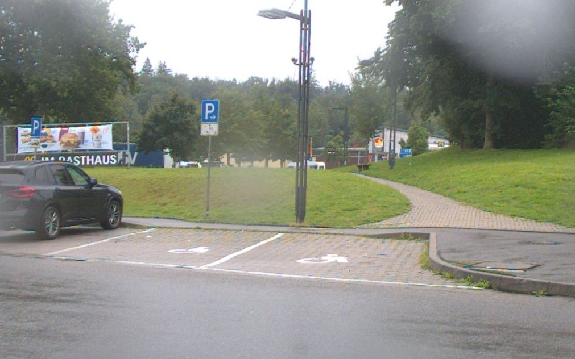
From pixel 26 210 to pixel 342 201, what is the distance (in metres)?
9.09

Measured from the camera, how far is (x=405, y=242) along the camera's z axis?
60.0ft

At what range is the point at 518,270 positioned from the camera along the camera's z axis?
1235 centimetres

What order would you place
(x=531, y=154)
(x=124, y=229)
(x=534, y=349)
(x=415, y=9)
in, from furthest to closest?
(x=415, y=9), (x=531, y=154), (x=124, y=229), (x=534, y=349)

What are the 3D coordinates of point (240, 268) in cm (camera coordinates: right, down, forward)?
(-73, 134, 1460)

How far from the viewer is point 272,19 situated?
22343 millimetres

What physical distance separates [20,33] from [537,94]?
29867 millimetres

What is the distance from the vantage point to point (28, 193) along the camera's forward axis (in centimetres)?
2020

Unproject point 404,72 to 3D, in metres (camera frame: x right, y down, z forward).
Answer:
(5.82, -5.09, 45.62)

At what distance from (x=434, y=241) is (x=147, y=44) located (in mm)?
40650

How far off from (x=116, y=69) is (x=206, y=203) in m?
28.3

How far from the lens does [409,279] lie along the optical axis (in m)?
12.9

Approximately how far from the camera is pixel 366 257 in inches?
627

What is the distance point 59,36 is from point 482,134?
23.6 meters

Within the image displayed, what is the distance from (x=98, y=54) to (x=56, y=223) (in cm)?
3403

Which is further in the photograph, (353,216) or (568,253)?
(353,216)

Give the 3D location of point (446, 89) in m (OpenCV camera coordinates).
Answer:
(8.51, -4.59, 48.57)

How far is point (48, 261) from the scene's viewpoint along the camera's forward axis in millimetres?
16069

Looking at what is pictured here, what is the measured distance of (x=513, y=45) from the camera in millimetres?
40200

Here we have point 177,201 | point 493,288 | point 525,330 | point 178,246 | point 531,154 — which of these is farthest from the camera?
point 531,154

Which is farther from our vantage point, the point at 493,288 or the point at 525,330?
the point at 493,288

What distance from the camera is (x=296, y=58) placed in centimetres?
2328

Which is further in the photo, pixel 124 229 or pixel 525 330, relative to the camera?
pixel 124 229
